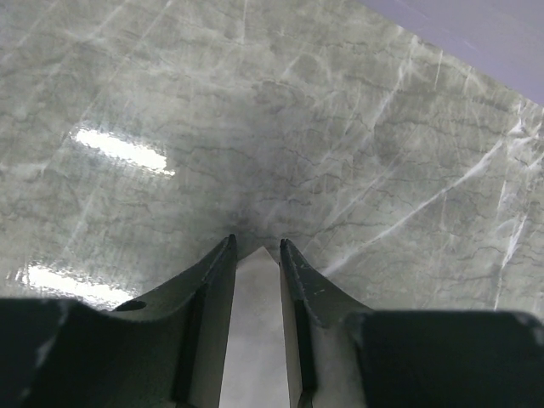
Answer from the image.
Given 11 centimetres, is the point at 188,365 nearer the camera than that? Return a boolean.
true
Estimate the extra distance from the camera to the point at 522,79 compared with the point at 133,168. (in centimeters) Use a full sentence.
The depth offset of the point at 522,79 relative to the point at 133,168 is 3.4 centimetres.
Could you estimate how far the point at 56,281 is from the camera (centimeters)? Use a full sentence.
Measured from the camera, the point at 56,281 is 14.0 centimetres away.
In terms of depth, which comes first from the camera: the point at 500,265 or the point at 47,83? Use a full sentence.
Between the point at 500,265 and the point at 47,83, the one that comes first in depth is the point at 47,83.
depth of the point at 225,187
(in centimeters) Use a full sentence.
In this image, the depth of the point at 225,187 is roughly 15.0 centimetres.
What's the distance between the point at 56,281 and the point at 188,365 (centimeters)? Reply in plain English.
Straight-line distance, the point at 56,281 to the point at 188,365: 10.3 centimetres.
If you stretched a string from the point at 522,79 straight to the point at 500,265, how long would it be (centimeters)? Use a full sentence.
The distance separating the point at 522,79 and the point at 500,265 is roughly 10.2 centimetres.
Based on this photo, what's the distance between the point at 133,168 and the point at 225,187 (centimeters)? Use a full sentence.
The vector from the point at 133,168 to the point at 225,187 has a length of 4.0 centimetres.
